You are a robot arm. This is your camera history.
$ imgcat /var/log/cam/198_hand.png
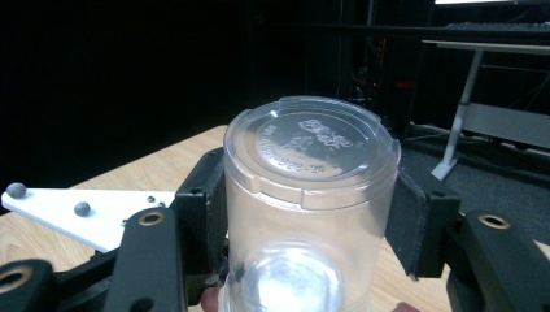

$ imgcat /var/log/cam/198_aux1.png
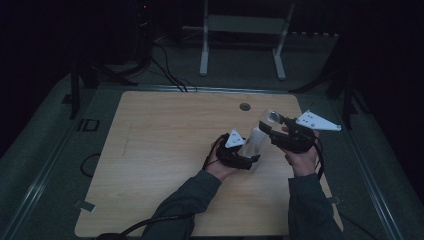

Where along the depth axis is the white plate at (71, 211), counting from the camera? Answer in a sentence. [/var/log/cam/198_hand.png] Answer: Its depth is about 13.5 centimeters.
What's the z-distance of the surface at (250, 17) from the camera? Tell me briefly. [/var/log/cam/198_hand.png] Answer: Depth: 137.5 centimeters.
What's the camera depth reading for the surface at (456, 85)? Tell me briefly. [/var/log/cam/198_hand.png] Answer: Somewhere near 176.4 centimeters.
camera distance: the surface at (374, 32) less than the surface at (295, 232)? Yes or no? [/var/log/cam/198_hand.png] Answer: no
